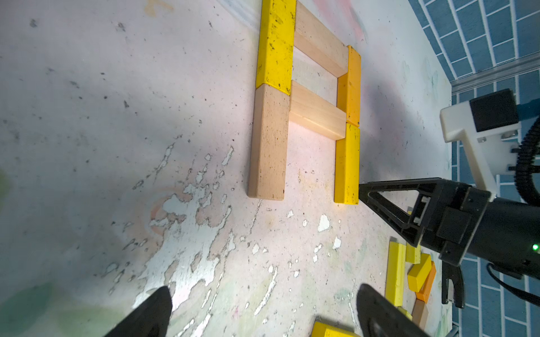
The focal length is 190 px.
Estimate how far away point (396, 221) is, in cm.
21.2
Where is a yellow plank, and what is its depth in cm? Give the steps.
Pixel: (349, 81)
Opposite edges: (348, 122), (350, 45)
Size in the image = sqrt((350 - 348)^2 + (122 - 45)^2) = 77 px
Real size: about 9.1 cm
Distance from the camera = focal length * real size / size in the image = 190 * 9.1 / 77 = 22.5 cm
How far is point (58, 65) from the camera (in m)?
0.096
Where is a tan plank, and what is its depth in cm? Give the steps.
Pixel: (314, 113)
Opposite edges: (306, 127), (324, 99)
Size in the image = sqrt((324 - 306)^2 + (127 - 99)^2) = 33 px
Real size: about 3.4 cm
Distance from the camera = focal length * real size / size in the image = 190 * 3.4 / 33 = 19.6 cm
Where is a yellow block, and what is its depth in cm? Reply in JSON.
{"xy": [276, 38], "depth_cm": 16.5}
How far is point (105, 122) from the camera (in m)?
0.106
